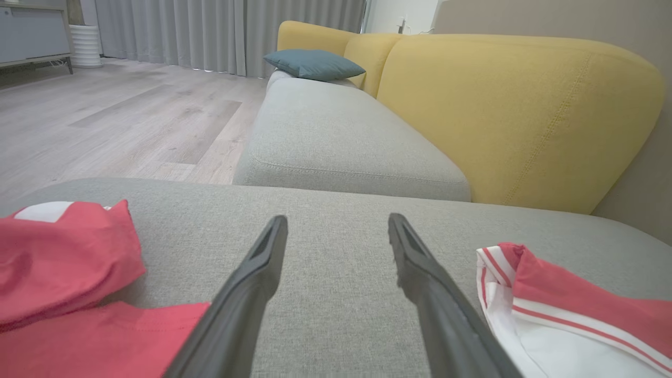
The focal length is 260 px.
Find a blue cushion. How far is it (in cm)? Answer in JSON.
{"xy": [316, 64], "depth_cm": 147.6}
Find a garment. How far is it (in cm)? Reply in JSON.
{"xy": [575, 331], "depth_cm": 18.6}
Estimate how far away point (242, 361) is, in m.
0.062
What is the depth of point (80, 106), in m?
1.467
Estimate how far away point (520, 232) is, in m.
0.357
